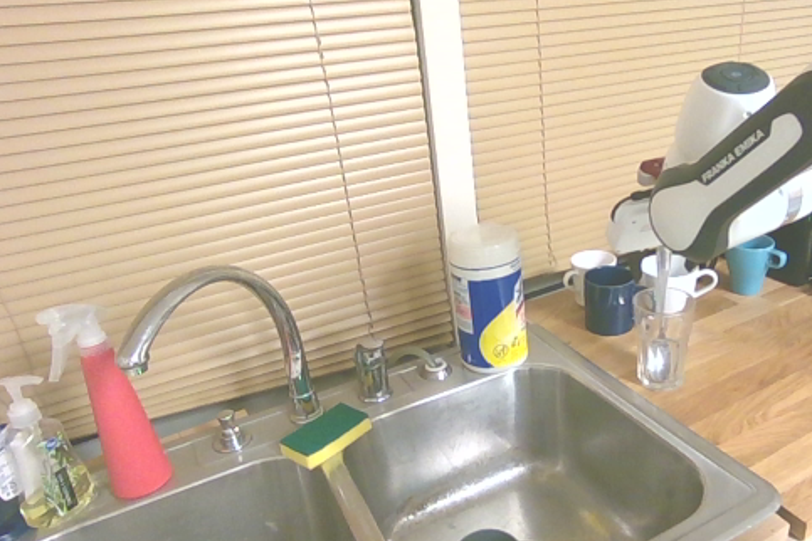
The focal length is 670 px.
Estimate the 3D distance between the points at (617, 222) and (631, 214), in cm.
2.6
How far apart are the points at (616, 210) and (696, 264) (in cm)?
20.5
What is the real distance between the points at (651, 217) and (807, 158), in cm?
29.9
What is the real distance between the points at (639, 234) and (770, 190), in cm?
28.1
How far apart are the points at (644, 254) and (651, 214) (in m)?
0.09
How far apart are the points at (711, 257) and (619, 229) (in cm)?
18.3
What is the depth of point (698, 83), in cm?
69.7
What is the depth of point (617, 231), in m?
0.83
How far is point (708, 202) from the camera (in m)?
0.62
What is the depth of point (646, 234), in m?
0.84
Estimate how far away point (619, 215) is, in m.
0.82
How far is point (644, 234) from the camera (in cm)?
84.1
